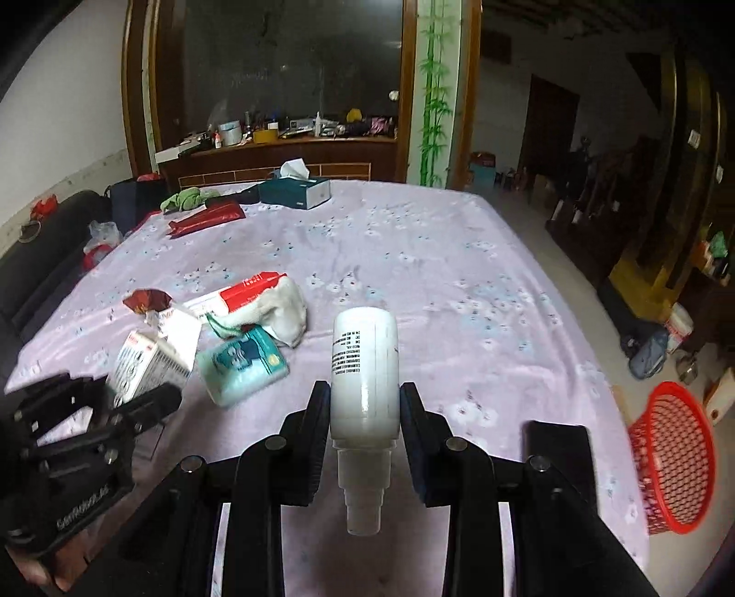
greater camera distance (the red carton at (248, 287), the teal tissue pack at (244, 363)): The red carton.
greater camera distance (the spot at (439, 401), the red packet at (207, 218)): The red packet at (207, 218).
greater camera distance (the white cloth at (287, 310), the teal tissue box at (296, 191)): The teal tissue box.
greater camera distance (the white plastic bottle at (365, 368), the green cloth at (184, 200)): The green cloth.
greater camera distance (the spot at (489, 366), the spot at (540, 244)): The spot at (540, 244).
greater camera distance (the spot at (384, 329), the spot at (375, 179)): The spot at (375, 179).
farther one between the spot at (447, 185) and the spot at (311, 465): The spot at (447, 185).
